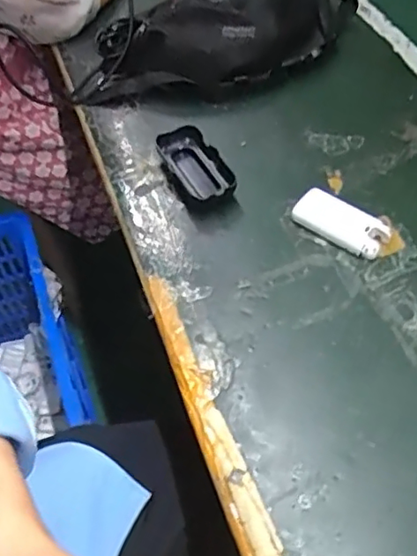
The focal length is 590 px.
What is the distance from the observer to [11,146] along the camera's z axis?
0.88 metres

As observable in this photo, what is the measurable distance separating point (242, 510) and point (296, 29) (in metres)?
0.57

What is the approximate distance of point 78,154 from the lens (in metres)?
0.92

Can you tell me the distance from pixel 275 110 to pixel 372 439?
397mm

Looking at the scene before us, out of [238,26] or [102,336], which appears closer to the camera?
[238,26]

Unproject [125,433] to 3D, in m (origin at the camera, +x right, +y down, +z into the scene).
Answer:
(-0.088, 0.166, 0.620)

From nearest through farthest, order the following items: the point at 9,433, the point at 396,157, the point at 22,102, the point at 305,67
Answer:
the point at 9,433, the point at 396,157, the point at 305,67, the point at 22,102

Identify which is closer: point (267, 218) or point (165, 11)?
point (267, 218)

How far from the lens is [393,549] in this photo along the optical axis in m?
0.41

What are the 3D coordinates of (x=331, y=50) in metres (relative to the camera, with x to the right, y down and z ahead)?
(0.149, -0.277, 0.728)

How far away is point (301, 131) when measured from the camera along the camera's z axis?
2.183ft

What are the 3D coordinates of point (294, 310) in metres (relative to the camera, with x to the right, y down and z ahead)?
(0.079, 0.030, 0.540)

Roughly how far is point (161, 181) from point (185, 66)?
0.15 meters

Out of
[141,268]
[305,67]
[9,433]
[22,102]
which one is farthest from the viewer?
[22,102]

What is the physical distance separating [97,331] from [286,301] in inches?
35.52

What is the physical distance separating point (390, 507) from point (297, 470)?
0.07m

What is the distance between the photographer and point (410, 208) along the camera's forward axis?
0.61m

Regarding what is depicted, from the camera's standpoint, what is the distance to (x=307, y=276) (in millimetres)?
561

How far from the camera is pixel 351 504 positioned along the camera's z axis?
17.07 inches

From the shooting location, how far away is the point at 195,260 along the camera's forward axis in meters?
0.58

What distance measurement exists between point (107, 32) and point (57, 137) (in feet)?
0.68

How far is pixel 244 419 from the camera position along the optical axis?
18.86 inches

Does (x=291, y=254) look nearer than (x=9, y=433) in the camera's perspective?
No
